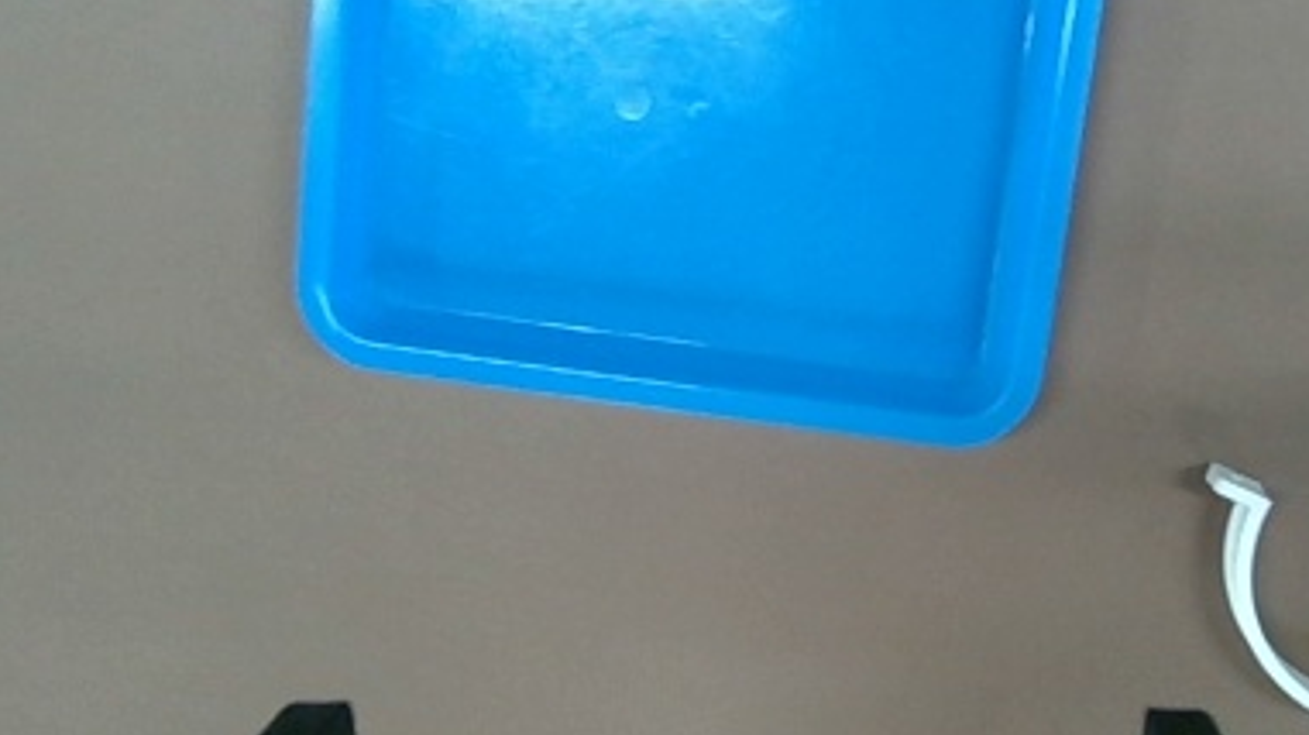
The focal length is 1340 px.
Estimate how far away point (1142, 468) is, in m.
0.621
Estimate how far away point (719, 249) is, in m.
0.606
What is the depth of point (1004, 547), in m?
0.629
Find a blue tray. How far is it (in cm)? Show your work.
Location: (702, 149)
Endpoints: (310, 53), (1081, 151)
Size in the image = √((1081 − 310)² + (151 − 53)²) = 777 px
Physical size ≈ 33.3 cm
Depth = focal length × physical size ÷ size in the image = 1340 × 33.3 ÷ 777 = 57.4 cm
